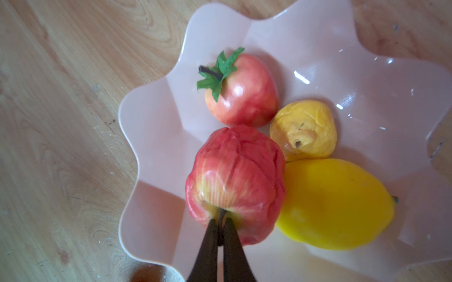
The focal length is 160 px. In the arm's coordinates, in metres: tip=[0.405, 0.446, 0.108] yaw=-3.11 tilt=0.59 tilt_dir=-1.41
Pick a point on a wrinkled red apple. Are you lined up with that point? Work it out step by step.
Wrinkled red apple: at (234, 182)
Where the gripper would land: (222, 227)
Offset right in the picture ≈ 0.008 m
Offset up in the picture ≈ 0.027 m
Picture right, in the arm's axes = (cos(yaw), sin(yaw)) = (cos(-3.11), sin(-3.11)) = (-1.000, -0.032)
Picture up, in the arm's axes = (-sin(yaw), cos(yaw)) = (0.032, -1.000)
Move = offset right × picture right + offset up × picture up = 0.008 × (-1.000, -0.032) + 0.027 × (0.032, -1.000) = (-0.007, -0.027) m
Goal = tip + move = (0.405, 0.446) + (-0.007, -0.027) = (0.398, 0.419) m
Length of the move = √((-0.007)² + (-0.027)²) = 0.028 m
Lined up (within 0.02 m)? 0.028 ≥ 0.02, so no
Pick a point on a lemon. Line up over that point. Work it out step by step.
Lemon: at (334, 205)
Where the gripper would land: (222, 227)
Offset right in the picture ≈ 0.076 m
Offset up in the picture ≈ 0.010 m
Picture right, in the arm's axes = (cos(yaw), sin(yaw)) = (cos(-3.11), sin(-3.11)) = (-1.000, -0.032)
Picture up, in the arm's axes = (-sin(yaw), cos(yaw)) = (0.032, -1.000)
Move = offset right × picture right + offset up × picture up = 0.076 × (-1.000, -0.032) + 0.010 × (0.032, -1.000) = (-0.076, -0.012) m
Goal = tip + move = (0.405, 0.446) + (-0.076, -0.012) = (0.329, 0.434) m
Length of the move = √((-0.076)² + (-0.012)²) = 0.077 m
Lined up already (within 0.02 m)? 0.077 ≥ 0.02, so no
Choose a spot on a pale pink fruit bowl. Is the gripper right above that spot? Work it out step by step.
Pale pink fruit bowl: at (151, 127)
Where the gripper would land: (222, 227)
Offset right in the picture ≈ -0.068 m
Offset up in the picture ≈ 0.064 m
Picture right, in the arm's axes = (cos(yaw), sin(yaw)) = (cos(-3.11), sin(-3.11)) = (-1.000, -0.032)
Picture up, in the arm's axes = (-sin(yaw), cos(yaw)) = (0.032, -1.000)
Move = offset right × picture right + offset up × picture up = -0.068 × (-1.000, -0.032) + 0.064 × (0.032, -1.000) = (0.070, -0.062) m
Goal = tip + move = (0.405, 0.446) + (0.070, -0.062) = (0.475, 0.384) m
Length of the move = √(0.070² + (-0.062)²) = 0.094 m
Lined up (within 0.02 m)? 0.094 ≥ 0.02, so no
